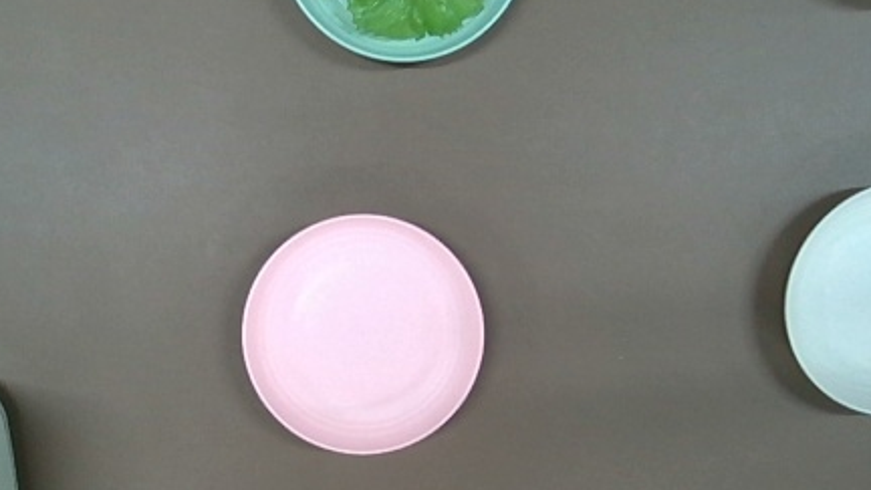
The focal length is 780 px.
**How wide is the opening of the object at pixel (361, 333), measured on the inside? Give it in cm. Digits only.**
18.5

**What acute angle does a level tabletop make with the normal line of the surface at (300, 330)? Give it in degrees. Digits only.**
86

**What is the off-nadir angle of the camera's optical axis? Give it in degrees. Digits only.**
6

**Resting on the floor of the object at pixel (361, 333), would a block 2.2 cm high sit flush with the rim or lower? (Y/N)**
N

